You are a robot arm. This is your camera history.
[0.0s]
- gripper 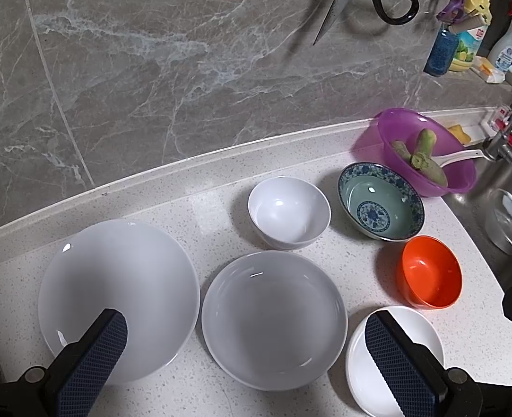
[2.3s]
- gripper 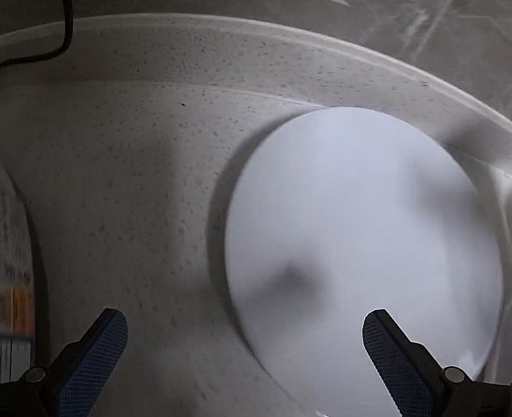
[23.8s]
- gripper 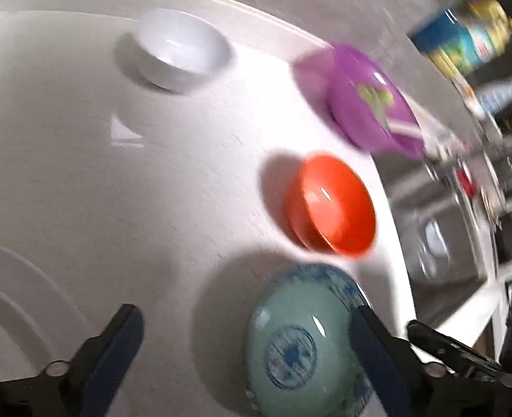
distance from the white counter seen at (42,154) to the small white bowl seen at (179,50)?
Approximately 20.2 centimetres.
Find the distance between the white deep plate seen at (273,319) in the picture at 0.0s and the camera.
The white deep plate seen at (273,319) in the picture at 0.0s sits about 33.6 centimetres away.
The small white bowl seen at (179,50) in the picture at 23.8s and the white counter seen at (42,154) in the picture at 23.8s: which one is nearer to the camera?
The closer one is the white counter.
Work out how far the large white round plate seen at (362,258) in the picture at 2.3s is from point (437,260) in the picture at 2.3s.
They're about 8.1 centimetres apart.
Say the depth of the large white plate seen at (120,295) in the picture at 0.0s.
That's 33.2 centimetres.
